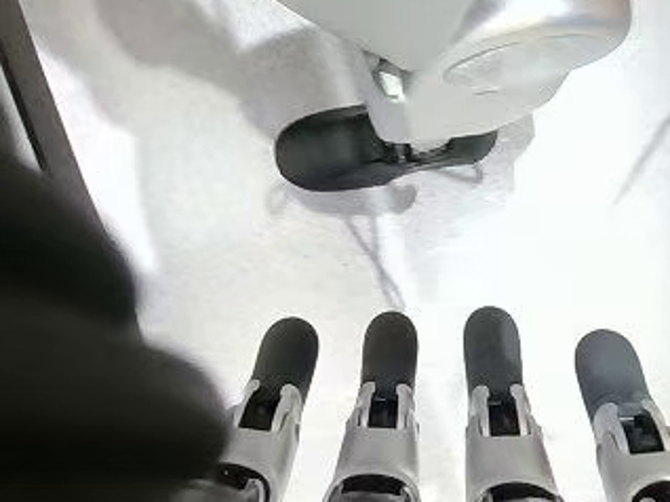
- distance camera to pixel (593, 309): 48.5 cm
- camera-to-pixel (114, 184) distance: 54.9 cm
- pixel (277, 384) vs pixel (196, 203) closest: Pixel (277, 384)
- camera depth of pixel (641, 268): 47.8 cm
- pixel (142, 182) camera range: 54.6 cm
